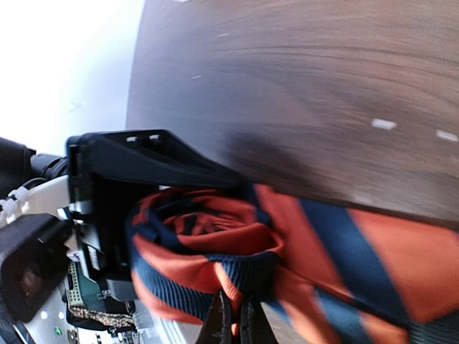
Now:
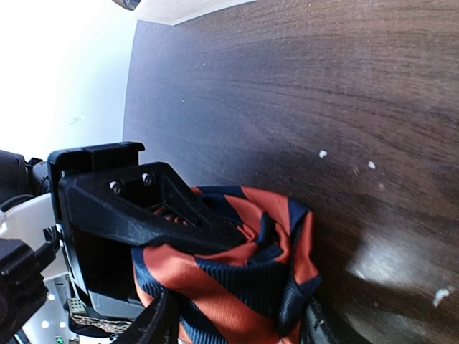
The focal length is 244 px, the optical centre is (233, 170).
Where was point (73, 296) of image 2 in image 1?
[72, 288]
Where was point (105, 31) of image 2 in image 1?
[110, 16]
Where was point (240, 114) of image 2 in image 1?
[271, 83]
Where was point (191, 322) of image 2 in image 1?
moved
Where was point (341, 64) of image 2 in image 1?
[404, 22]
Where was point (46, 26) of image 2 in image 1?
[50, 10]
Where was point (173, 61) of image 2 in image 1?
[185, 37]
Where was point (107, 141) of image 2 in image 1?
[110, 129]
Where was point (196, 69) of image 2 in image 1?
[214, 40]
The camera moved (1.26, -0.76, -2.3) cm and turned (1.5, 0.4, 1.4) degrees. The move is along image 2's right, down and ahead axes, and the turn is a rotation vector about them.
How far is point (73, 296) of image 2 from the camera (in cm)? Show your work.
In image 1: (72, 288)
Lens distortion: too large to triangulate
Depth by eye ≈ 73.6 cm
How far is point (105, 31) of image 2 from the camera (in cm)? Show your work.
In image 1: (110, 16)
Lens distortion: too large to triangulate
Depth by eye ≈ 55.6 cm
